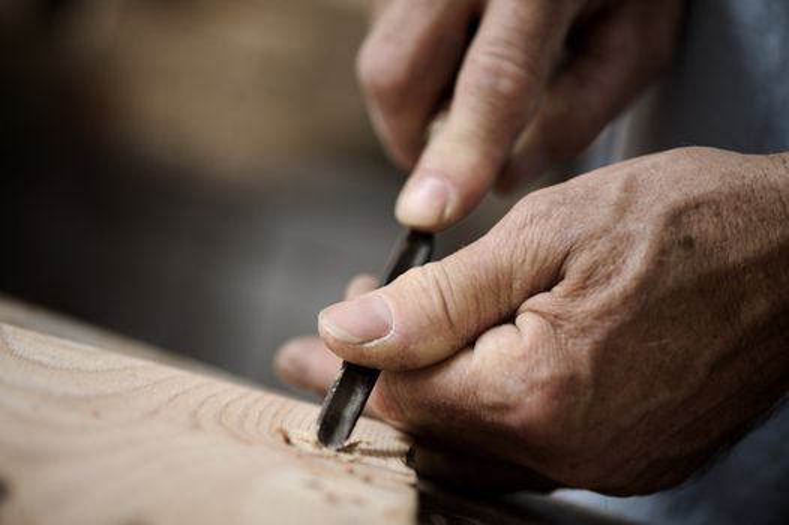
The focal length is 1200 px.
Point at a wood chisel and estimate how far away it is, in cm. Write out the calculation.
Pixel: (362, 375)
Endpoints: (326, 446), (420, 231)
Apparent size = sqrt((420 - 326)**2 + (446 - 231)**2) = 235 px
Real size ~ 7.0 cm
Distance = focal length * real size / apparent size = 1200 * 7.0 / 235 = 35.7 cm
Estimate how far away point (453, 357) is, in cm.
35.8
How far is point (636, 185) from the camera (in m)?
0.362
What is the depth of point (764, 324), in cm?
36.6
